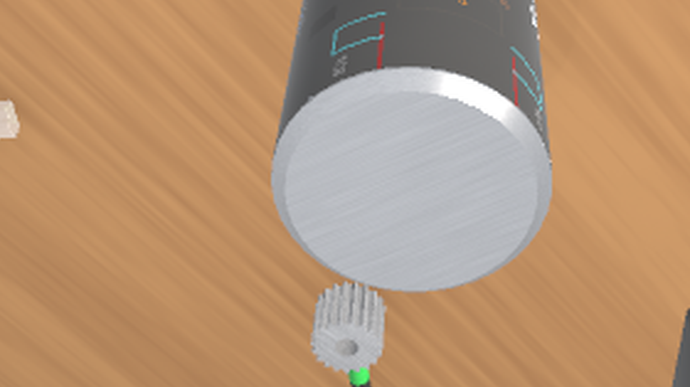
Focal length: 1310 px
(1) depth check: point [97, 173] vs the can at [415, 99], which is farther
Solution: point [97, 173]
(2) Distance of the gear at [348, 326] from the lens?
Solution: 494 mm
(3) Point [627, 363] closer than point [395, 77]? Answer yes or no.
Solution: no
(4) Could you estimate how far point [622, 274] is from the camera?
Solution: 498 mm
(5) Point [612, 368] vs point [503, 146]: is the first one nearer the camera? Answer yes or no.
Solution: no
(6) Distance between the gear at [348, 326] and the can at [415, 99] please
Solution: 186 mm
